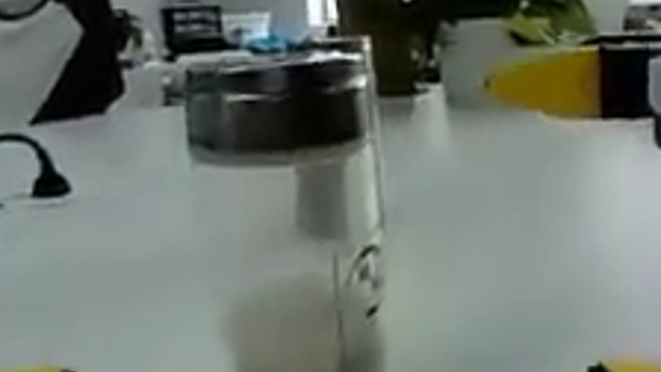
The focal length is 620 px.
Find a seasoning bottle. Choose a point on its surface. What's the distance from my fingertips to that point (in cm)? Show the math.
Where the fingertips would meet: at (327, 342), depth ~ 12.4 cm
Seasoning bottle: at (281, 137), depth ~ 15.8 cm
Ahead = object depth - fingertip depth = 15.8 - 12.4 = 3.4 cm
Right of the fingertips ~ -1.2 cm
Down from the fingertips ~ -4.2 cm
Distance = sqrt(ahead**2 + right**2 + down**2) = sqrt(3.4**2 + (-1.2)**2 + (-4.2)**2) = 5.5 cm
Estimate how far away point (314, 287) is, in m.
0.162
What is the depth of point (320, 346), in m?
0.163
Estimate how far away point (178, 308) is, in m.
0.289
